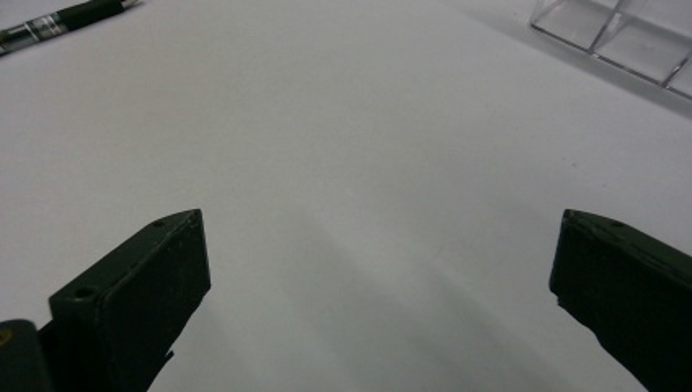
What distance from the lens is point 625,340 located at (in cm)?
7.0

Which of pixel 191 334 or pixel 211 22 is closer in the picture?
pixel 191 334

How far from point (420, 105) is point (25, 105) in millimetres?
217

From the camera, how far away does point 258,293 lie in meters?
0.14

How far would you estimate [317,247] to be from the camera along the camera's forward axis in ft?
0.48

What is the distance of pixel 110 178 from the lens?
16.5 centimetres

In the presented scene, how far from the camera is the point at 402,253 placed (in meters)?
0.14

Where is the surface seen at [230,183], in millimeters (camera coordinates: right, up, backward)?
(-53, 5, -163)

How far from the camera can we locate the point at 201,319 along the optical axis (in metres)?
0.13

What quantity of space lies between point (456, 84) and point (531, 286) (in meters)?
0.12

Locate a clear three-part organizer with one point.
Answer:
(621,36)

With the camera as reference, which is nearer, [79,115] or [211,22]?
[79,115]

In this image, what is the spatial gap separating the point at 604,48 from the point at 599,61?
1.4 cm

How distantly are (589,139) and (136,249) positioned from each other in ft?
0.66

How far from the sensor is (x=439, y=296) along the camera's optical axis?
0.442ft

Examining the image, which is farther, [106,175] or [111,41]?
[111,41]

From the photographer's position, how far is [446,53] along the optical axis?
21.6 cm

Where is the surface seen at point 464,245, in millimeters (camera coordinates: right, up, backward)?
(49, -21, -146)

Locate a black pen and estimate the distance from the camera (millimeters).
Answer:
(59,25), 229 millimeters
